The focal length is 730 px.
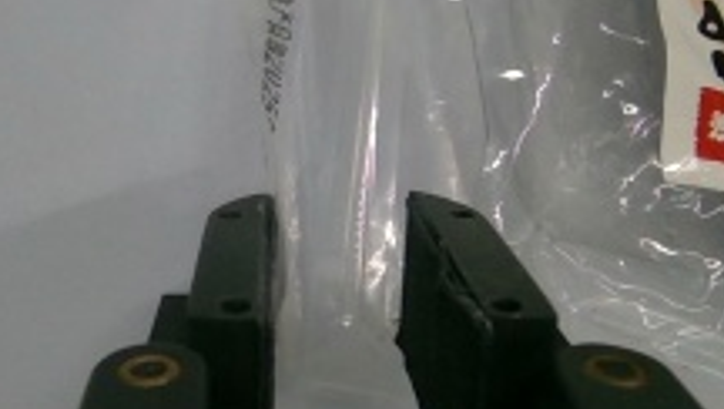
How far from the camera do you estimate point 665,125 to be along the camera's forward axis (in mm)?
144

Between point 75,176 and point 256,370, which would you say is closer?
point 256,370

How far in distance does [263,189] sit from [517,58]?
52mm

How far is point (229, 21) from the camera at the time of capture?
0.441 feet

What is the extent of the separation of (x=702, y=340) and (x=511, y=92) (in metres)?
0.06

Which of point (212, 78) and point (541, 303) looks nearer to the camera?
point (541, 303)

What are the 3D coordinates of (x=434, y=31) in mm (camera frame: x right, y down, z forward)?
(12, -31, 132)

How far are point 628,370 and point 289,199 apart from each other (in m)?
0.05

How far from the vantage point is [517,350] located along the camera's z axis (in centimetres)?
7.3

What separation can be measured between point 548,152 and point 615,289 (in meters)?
0.03

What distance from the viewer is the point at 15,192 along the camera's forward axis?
0.11 m

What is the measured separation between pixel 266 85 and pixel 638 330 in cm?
7.5

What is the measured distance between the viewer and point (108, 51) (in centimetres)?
12.4

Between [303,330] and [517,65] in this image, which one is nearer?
[303,330]

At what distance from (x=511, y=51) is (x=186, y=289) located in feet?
0.23

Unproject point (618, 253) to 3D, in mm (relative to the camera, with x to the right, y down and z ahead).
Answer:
(44, 9, 134)

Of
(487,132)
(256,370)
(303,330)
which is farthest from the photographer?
(487,132)

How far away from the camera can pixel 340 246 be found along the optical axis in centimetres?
10.6

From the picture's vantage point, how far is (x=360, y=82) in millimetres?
121

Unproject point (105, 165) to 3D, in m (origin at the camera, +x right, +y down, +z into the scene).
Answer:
(-0.042, -0.006, 0.116)

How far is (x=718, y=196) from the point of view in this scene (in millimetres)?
144

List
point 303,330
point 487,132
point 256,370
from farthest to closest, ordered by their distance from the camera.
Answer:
point 487,132, point 303,330, point 256,370

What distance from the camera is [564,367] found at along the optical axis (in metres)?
0.07
